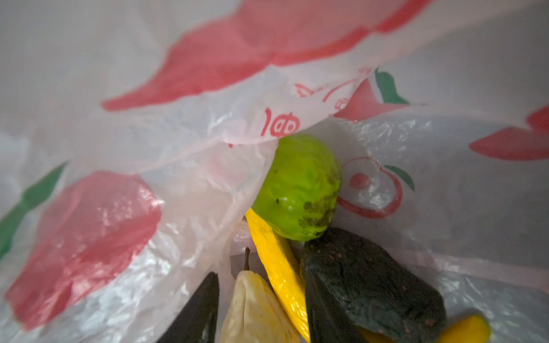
> With a tolerance of 0.01m, is the gripper pointed at the bumpy green fruit?
no
> I'd like the distance from the camera to the bumpy green fruit.
0.120m
